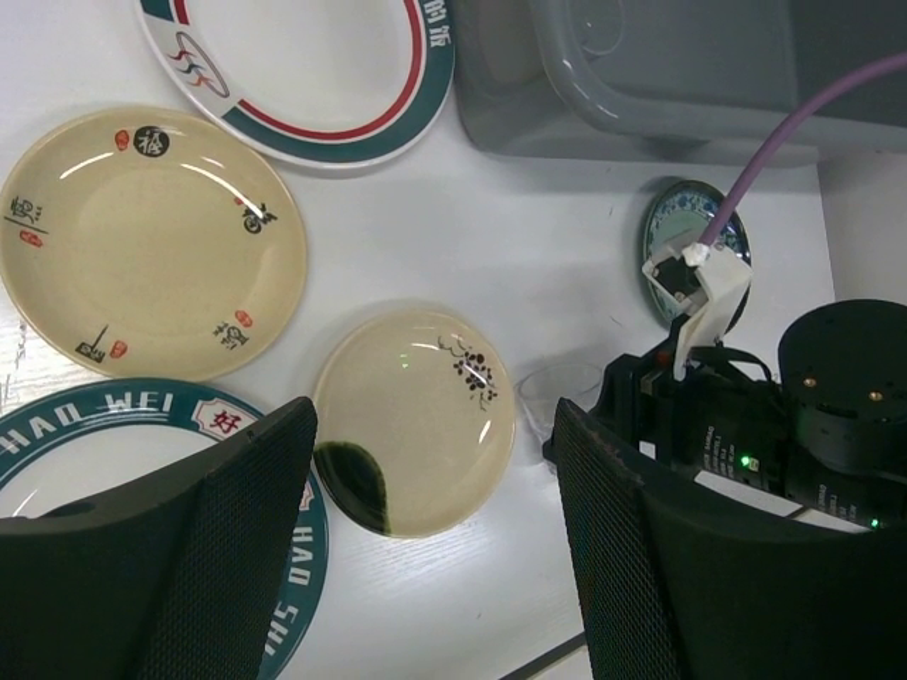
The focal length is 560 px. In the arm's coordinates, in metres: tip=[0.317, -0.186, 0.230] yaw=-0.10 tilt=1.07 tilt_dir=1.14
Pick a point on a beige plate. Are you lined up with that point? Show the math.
Beige plate: pixel (152, 237)
Where the gripper would land if lowered straight down: (263, 401)
Offset right in the image ≈ -0.064 m
Offset up in the image ≈ 0.091 m
Image right, in the arm's axes = (cos(yaw), sin(yaw)) = (cos(-0.10), sin(-0.10)) = (0.995, -0.100)
Image up, in the arm's axes = (-sin(yaw), cos(yaw)) = (0.100, 0.995)
Move = offset right × image right + offset up × image up = -0.064 × (0.995, -0.100) + 0.091 × (0.100, 0.995) = (-0.055, 0.097) m
Target = tip + move = (0.317, -0.186) + (-0.055, 0.097) = (0.262, -0.089) m
Length of the move = √((-0.055)² + 0.097²) = 0.112 m
Lined up (within 0.02 m)? 0.112 ≥ 0.02, so no
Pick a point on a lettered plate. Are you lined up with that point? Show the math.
Lettered plate: pixel (326, 84)
Where the gripper would land if lowered straight down: (263, 401)
Offset right in the image ≈ 0.029 m
Offset up in the image ≈ 0.205 m
Image right, in the arm's axes = (cos(yaw), sin(yaw)) = (cos(-0.10), sin(-0.10)) = (0.995, -0.100)
Image up, in the arm's axes = (-sin(yaw), cos(yaw)) = (0.100, 0.995)
Move = offset right × image right + offset up × image up = 0.029 × (0.995, -0.100) + 0.205 × (0.100, 0.995) = (0.049, 0.201) m
Target = tip + move = (0.317, -0.186) + (0.049, 0.201) = (0.366, 0.015) m
Length of the move = √(0.049² + 0.201²) = 0.207 m
Lined up (within 0.02 m)? 0.207 ≥ 0.02, so no
